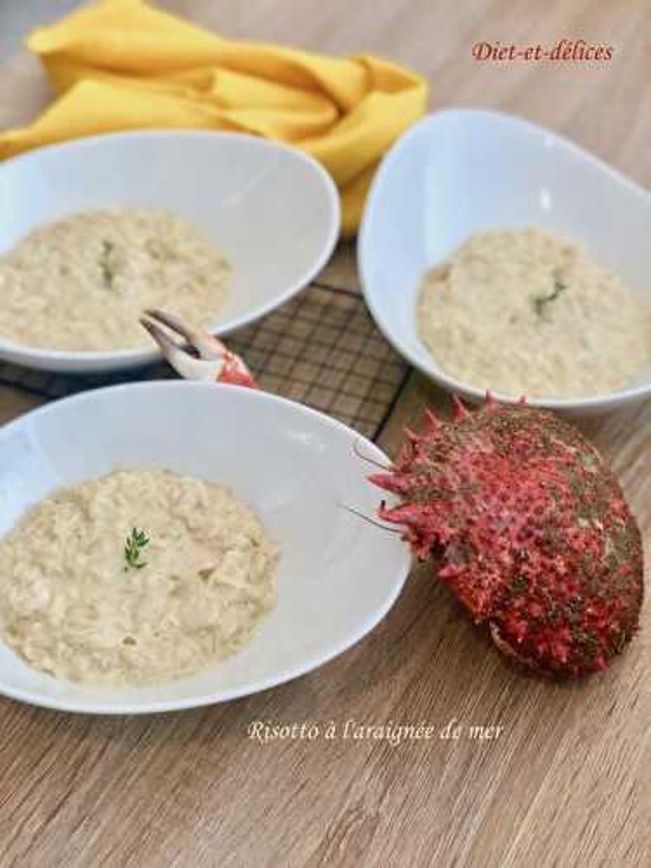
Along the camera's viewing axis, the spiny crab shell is 33.1 inches out.
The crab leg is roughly 1.1 inches across.
